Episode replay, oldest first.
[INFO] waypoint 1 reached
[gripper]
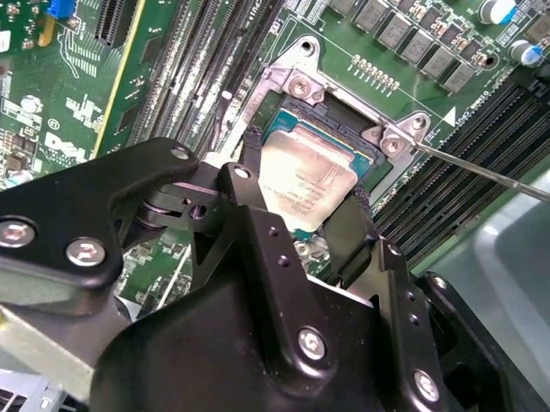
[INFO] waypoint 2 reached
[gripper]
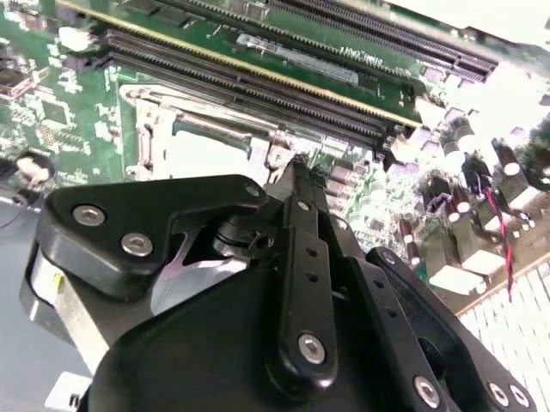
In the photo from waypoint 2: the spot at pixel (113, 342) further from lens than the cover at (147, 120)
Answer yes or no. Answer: No
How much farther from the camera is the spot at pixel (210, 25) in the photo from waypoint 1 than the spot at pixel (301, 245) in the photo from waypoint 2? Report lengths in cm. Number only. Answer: 3.6
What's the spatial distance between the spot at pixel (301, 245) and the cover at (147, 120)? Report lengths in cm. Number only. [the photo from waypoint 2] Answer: 12.3
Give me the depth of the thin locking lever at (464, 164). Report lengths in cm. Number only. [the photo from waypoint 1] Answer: 11.5
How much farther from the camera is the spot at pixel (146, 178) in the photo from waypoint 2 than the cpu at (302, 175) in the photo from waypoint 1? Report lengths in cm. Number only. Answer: 6.2
